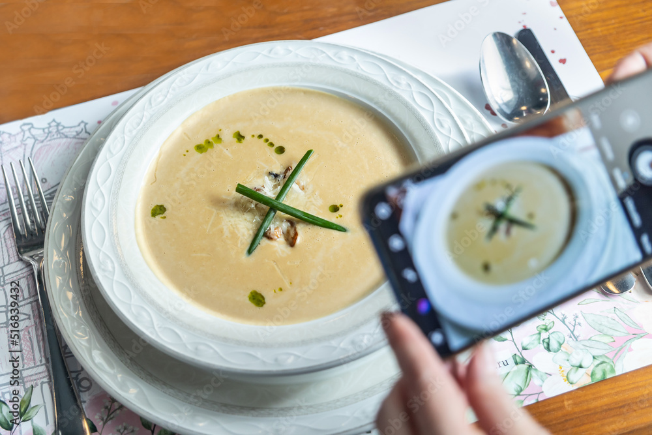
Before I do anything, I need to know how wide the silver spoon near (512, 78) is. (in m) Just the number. 0.04
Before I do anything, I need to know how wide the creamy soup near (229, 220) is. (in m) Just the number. 0.17
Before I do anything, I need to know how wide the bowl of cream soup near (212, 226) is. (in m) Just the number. 0.22
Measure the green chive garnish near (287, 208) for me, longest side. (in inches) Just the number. 3
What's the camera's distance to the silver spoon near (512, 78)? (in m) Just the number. 0.38
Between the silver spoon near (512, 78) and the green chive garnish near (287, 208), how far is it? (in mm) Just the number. 169
